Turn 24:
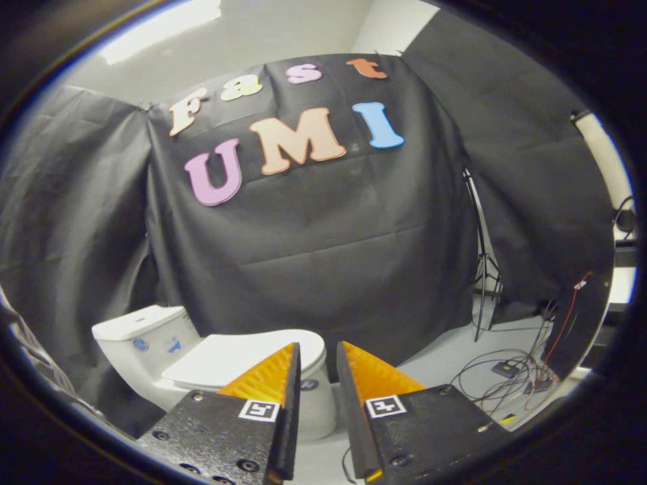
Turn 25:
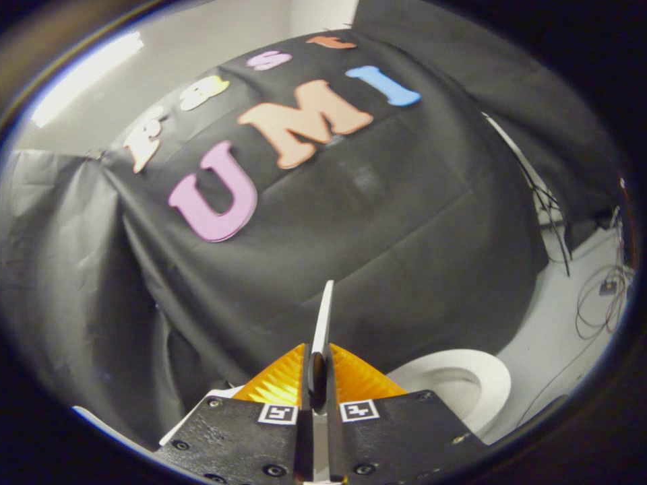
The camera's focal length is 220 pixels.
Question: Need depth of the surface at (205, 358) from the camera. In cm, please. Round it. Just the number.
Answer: 52

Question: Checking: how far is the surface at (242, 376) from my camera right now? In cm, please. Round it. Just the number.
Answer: 55

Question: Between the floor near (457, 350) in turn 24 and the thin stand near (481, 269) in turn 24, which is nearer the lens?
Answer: floor

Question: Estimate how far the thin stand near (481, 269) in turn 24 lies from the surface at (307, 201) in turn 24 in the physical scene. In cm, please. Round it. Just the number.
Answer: 108

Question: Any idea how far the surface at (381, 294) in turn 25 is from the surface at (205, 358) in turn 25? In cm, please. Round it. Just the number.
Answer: 61

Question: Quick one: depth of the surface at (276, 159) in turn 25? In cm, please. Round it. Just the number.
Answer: 60

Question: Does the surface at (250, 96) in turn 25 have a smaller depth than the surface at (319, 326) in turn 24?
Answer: yes

